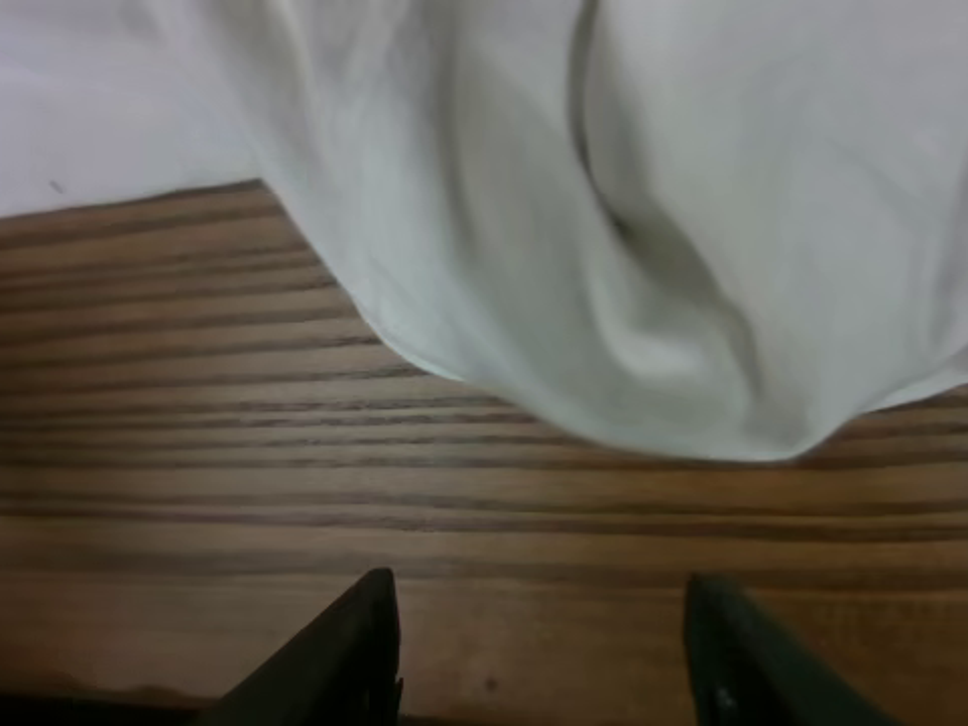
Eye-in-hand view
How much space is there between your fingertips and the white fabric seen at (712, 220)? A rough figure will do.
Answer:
It measures 7 cm.
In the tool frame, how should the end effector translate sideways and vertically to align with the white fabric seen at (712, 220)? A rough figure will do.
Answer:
Shift 3 cm to the right and 4 cm up.
